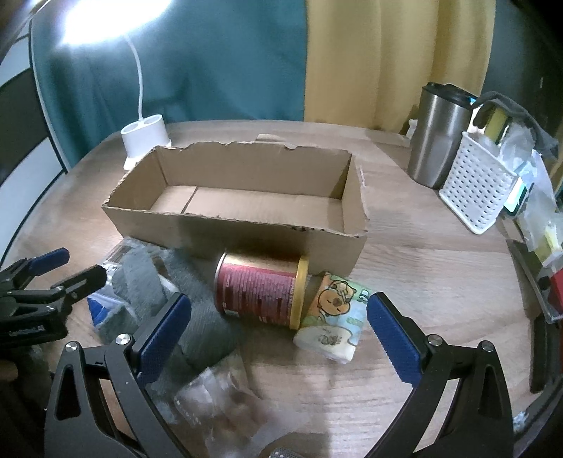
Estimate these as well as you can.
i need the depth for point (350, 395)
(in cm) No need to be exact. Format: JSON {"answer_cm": 13}
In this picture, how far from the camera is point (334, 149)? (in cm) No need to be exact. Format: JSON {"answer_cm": 22}
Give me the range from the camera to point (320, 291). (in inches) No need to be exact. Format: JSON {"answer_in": 7}
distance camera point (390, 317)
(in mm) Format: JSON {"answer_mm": 80}
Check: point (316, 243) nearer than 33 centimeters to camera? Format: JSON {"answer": true}
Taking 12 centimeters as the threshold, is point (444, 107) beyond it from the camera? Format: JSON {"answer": true}
